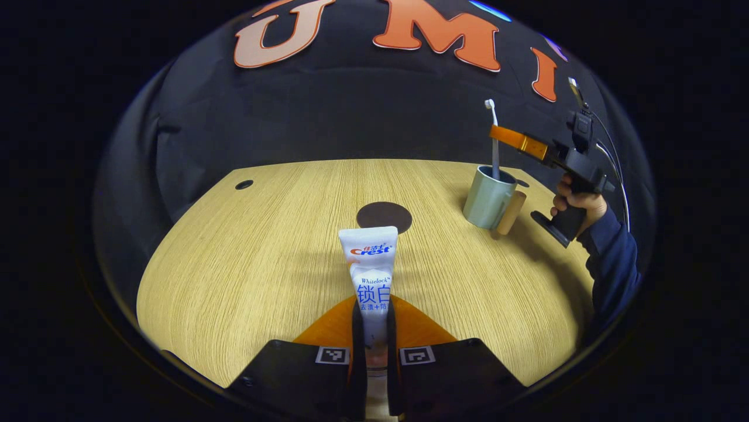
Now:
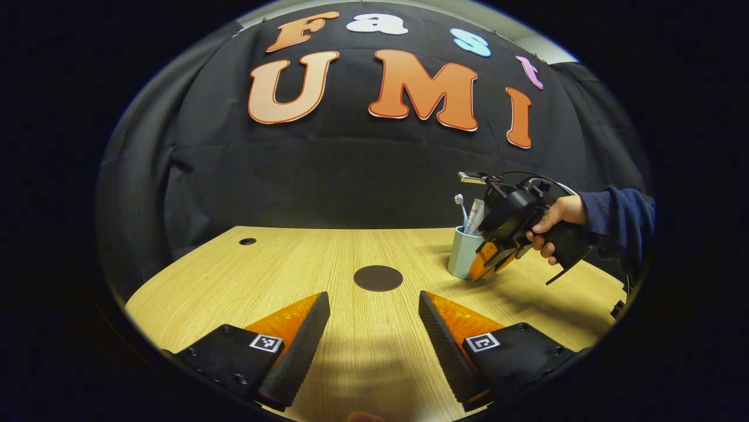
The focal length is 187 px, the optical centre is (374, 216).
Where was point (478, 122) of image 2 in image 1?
[501, 64]
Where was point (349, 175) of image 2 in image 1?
[351, 104]
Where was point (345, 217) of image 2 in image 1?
[348, 151]
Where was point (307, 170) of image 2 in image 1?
[303, 103]
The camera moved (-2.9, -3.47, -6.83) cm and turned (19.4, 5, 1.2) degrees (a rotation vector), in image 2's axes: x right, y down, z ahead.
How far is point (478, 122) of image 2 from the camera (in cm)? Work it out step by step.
In image 1: (501, 64)
Lens distortion: too large to triangulate
Depth: about 51.1 cm
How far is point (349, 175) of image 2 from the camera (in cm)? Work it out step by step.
In image 1: (351, 104)
Lens distortion: too large to triangulate
Depth: about 56.0 cm
